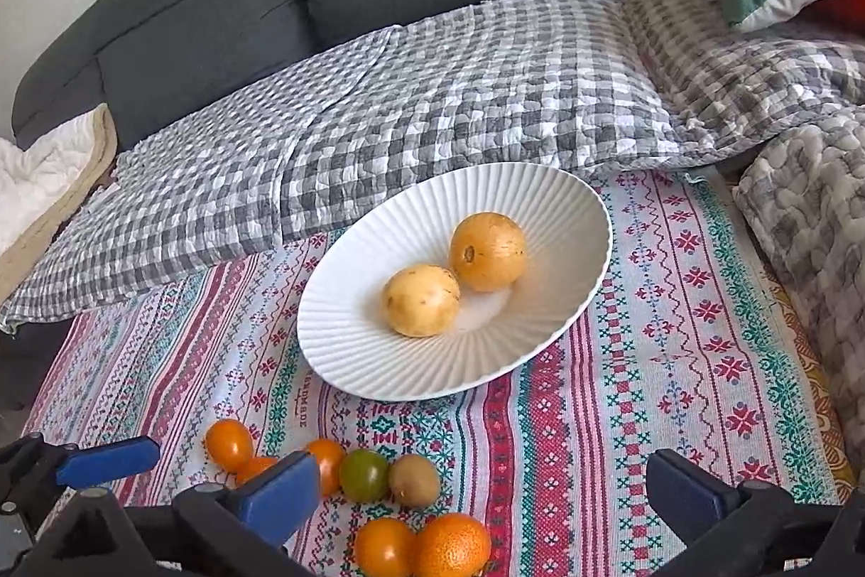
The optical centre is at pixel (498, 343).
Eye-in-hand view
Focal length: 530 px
What translation vector, in m, points from the camera to the brown kiwi? Axes: x right, y down, z forward. [-0.034, 0.074, 0.260]
